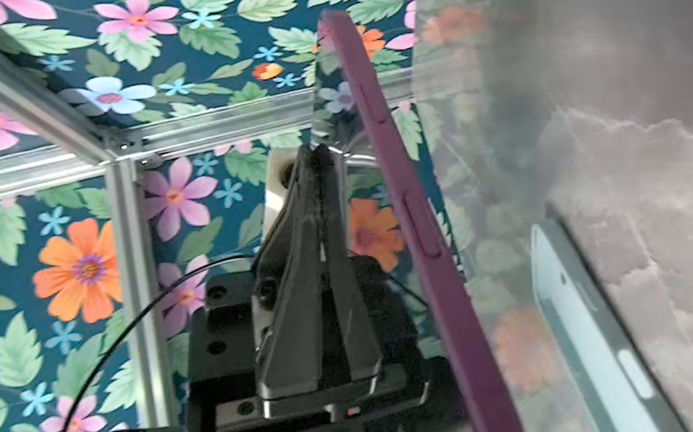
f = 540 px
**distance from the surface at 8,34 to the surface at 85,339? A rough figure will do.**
36 centimeters

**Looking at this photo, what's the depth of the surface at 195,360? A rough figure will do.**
Estimated at 24 centimeters.

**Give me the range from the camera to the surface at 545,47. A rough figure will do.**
I'd estimate 23 centimeters.

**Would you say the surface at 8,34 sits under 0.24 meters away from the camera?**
no

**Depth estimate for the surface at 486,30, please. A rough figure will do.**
32 centimeters.

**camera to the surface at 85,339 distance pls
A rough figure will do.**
It's 77 centimeters away.

